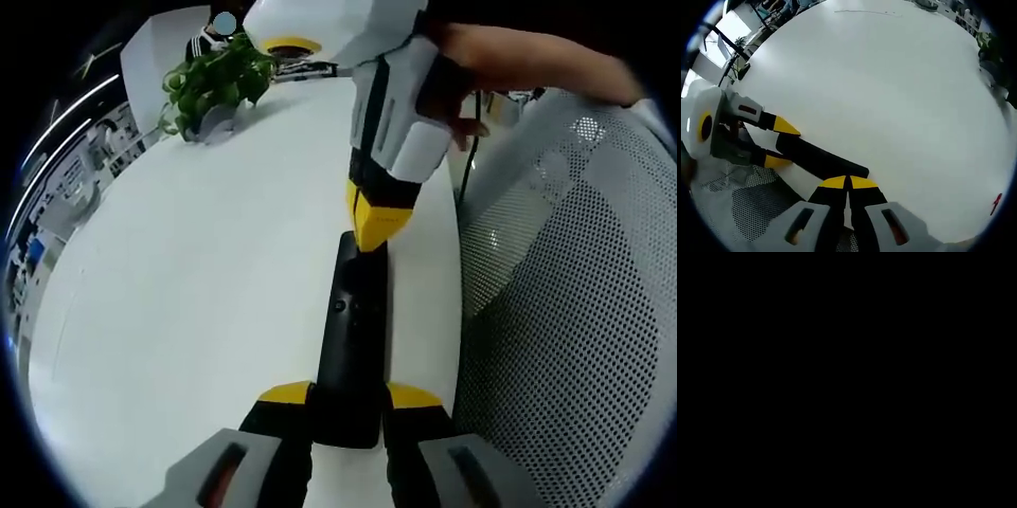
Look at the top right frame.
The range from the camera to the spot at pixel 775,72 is 9.1 inches.
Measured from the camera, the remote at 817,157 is 5.7 inches away.
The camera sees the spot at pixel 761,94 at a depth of 8.7 inches.
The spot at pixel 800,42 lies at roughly 9.7 inches from the camera.
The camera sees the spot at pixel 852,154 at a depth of 5.6 inches.
